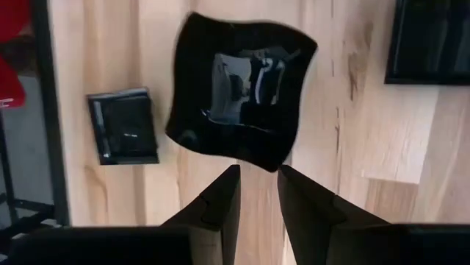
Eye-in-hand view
Measured from the fingertips, the small black plate @ [120, 109] is 0.153 meters away.
Measured sideways from the fingers, the position of the black dish @ [242, 61] is 0.009 meters left.
For the arm to point straight at the black dish @ [242, 61], its up/down shift in the gripper's own frame is 0.045 meters up.
Measured along the approach axis, the fingertips are short of the black dish @ [242, 61] by 0.064 meters.
